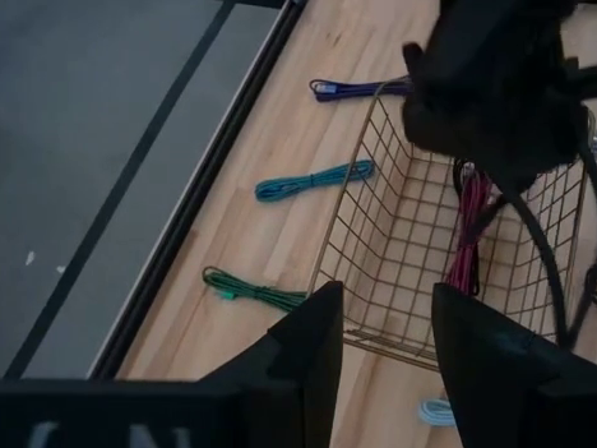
How far apart are the fingertips and the basket @ (379, 257), in inches?
15.9in
